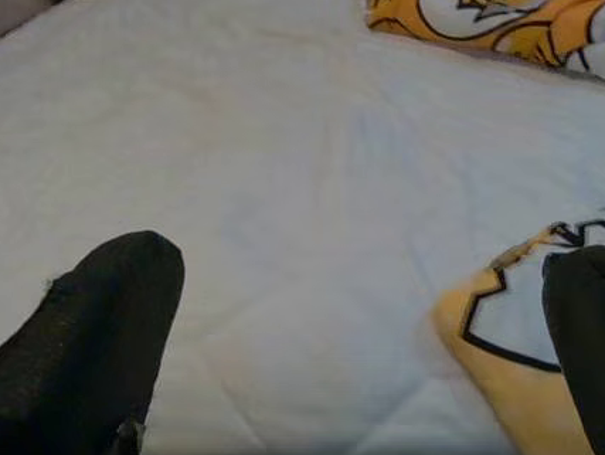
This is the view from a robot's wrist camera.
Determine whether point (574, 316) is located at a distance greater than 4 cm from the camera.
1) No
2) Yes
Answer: 2) Yes
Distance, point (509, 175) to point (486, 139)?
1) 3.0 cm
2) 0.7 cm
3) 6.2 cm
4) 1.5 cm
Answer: 3) 6.2 cm
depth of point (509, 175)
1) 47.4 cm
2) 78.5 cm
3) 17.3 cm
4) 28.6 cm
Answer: 1) 47.4 cm
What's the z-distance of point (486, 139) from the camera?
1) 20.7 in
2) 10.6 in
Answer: 1) 20.7 in
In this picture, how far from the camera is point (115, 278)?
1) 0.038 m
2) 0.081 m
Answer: 2) 0.081 m
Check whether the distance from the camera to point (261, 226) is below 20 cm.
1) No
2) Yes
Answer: 1) No
